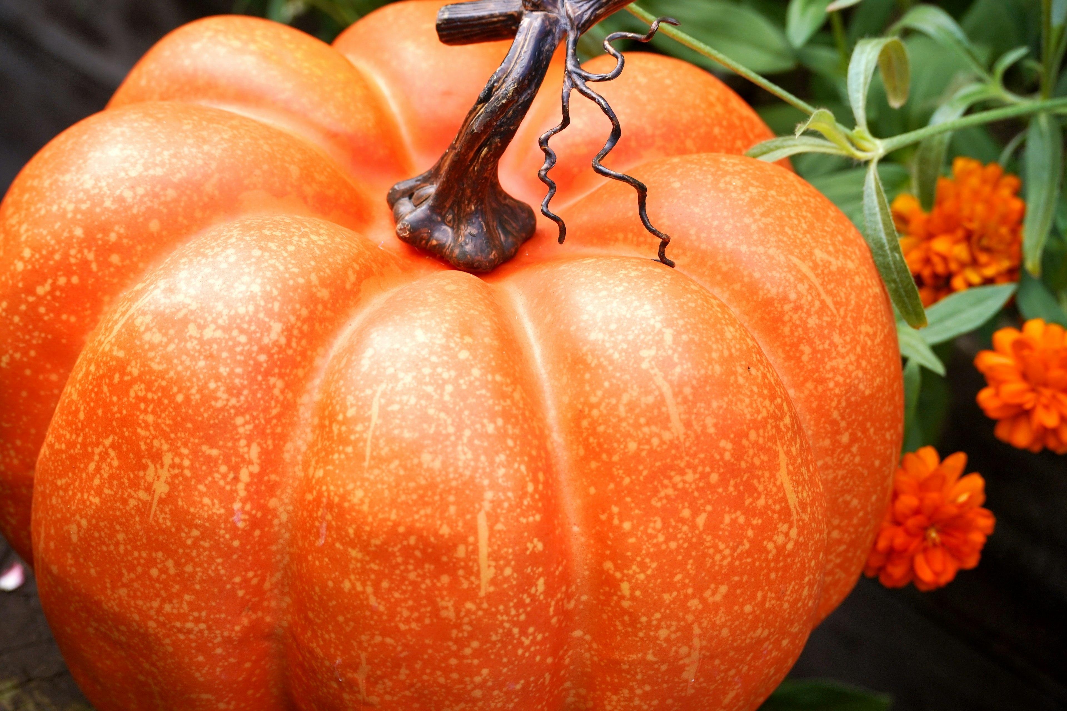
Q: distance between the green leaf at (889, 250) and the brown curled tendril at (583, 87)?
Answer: 12.8 cm
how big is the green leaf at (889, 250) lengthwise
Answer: 5.9 cm
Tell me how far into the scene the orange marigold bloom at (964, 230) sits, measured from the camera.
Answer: 53.2 cm
